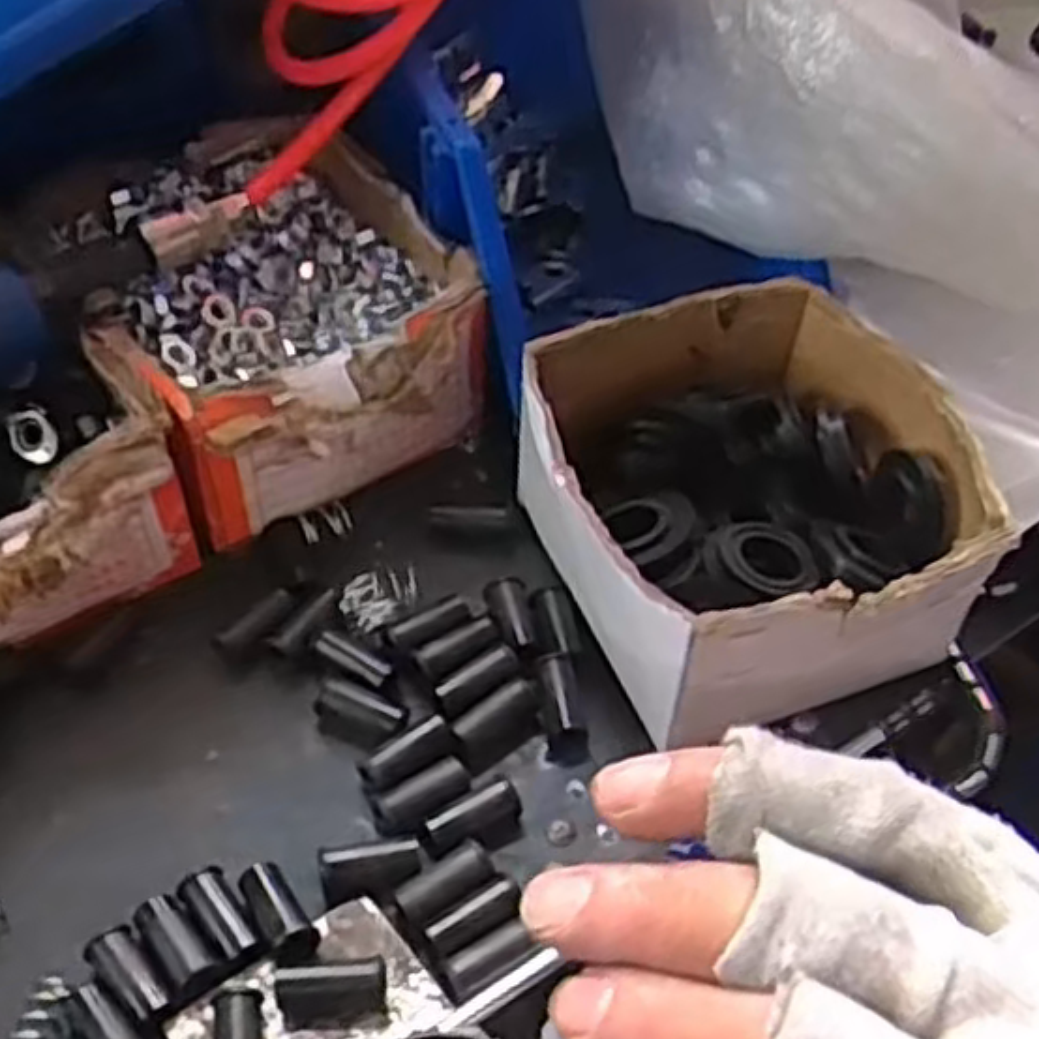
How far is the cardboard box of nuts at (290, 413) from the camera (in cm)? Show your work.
Edges: (210, 130), (386, 479)
True span ≈ 16.2 cm
Apparent span = √((386 - 210)² + (479 - 130)²) = 391 px
Focal length ≈ 1210 px
Distance from the camera = focal length · true span / apparent span = 1210 · 16.2 / 391 = 50.1 cm
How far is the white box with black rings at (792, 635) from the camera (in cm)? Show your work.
Edges: (551, 564), (967, 427)
True span ≈ 16.2 cm
Apparent span = √((967 - 551)² + (564 - 427)²) = 438 px
Distance from the camera = focal length · true span / apparent span = 1210 · 16.2 / 438 = 44.8 cm
